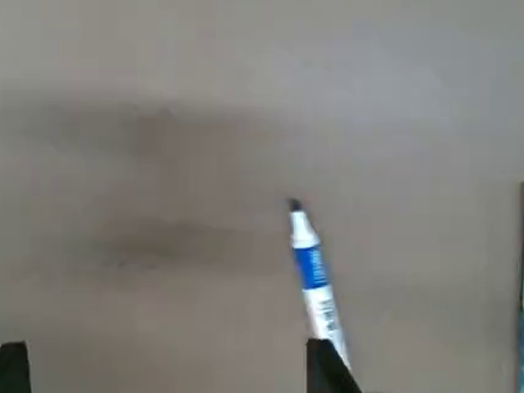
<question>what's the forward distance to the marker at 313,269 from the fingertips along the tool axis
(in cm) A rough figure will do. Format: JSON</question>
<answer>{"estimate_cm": 15}</answer>
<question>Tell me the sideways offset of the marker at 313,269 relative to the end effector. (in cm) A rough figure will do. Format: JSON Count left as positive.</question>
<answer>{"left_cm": -8}</answer>
